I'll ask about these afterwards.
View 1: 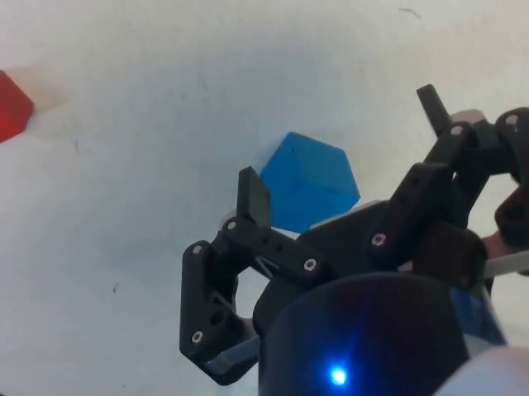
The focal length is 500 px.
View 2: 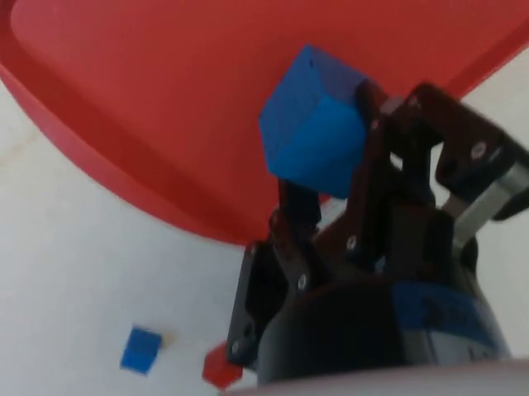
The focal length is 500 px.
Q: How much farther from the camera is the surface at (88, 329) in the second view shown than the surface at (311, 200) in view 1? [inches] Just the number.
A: 6.7
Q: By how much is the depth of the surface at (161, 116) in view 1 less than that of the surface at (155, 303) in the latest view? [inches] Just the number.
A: 6.1
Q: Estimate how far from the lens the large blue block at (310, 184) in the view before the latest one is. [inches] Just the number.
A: 13.0
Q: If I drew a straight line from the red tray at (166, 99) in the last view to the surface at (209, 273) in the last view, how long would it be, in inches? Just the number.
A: 6.8
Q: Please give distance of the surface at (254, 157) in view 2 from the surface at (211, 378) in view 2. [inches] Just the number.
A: 9.6
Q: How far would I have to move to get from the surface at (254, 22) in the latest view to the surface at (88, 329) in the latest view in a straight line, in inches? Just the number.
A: 13.8
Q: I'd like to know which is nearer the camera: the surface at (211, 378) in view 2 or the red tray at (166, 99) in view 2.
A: red tray at (166, 99) in view 2
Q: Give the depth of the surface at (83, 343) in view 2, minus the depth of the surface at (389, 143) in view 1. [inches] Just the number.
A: 5.7
